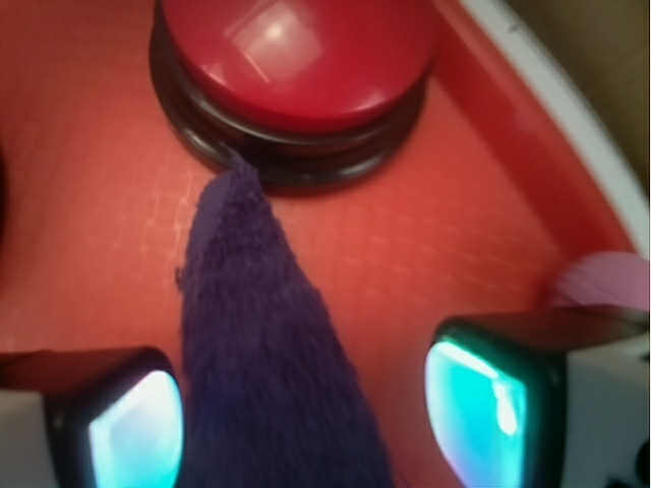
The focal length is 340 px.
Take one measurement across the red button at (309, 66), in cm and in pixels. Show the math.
Physical span ≈ 6.1 cm
Edge pixels: (185, 66), (426, 66)
Span in pixels = 426 - 185 = 241 px
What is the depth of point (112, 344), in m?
0.092
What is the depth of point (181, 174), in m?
0.102
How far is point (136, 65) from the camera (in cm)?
10.5
